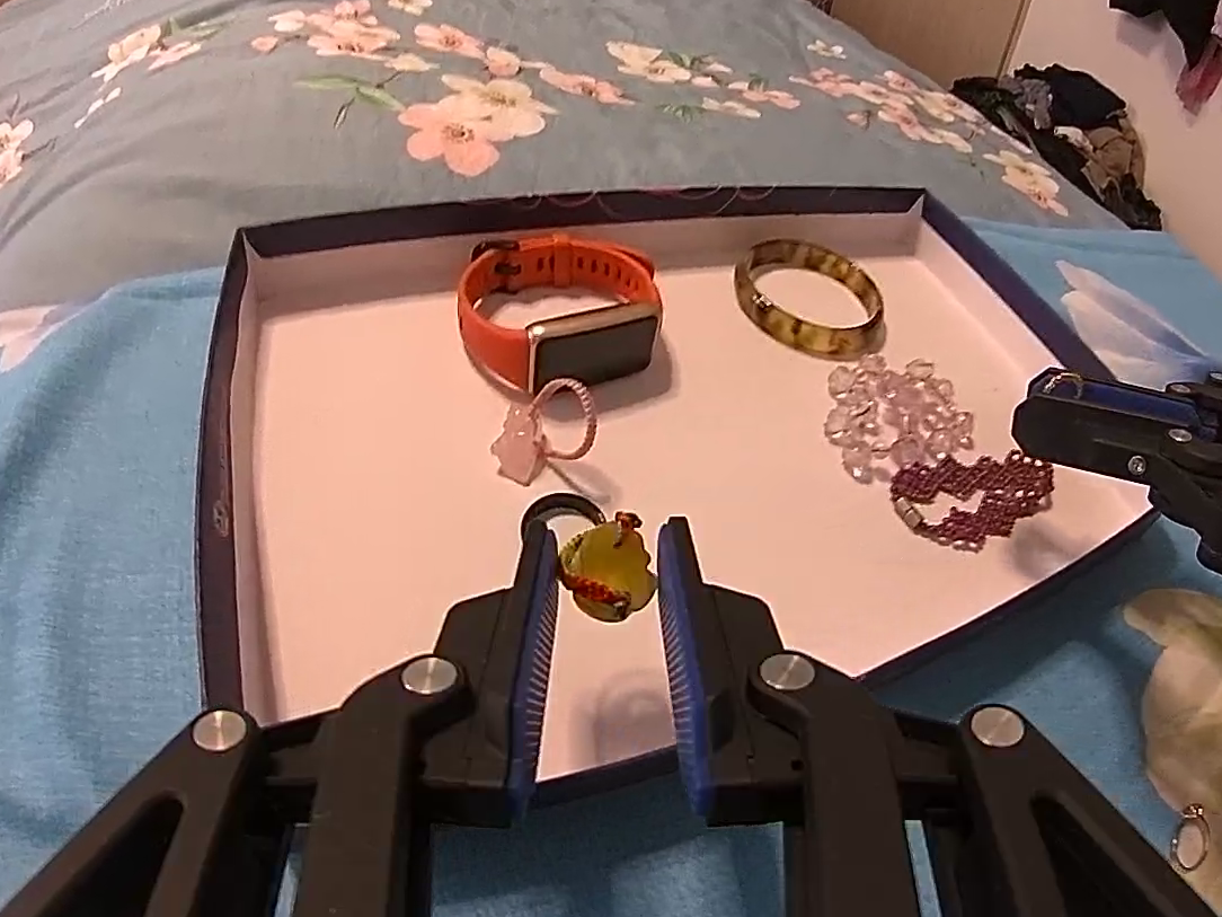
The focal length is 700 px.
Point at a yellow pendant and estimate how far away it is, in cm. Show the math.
Location: (604, 571)
Opposite edges: (589, 528), (632, 614)
Span in the image = sqrt((632 - 589)**2 + (614 - 528)**2) = 96 px
Actual span ~ 1.9 cm
Distance from the camera = focal length * actual span / span in the image = 700 * 1.9 / 96 = 13.9 cm
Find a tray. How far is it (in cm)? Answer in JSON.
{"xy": [213, 428], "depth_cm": 15.2}
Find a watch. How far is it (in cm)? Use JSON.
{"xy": [561, 326], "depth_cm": 19.9}
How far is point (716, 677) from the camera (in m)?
0.082
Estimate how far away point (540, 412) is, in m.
0.207
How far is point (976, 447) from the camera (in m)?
0.222
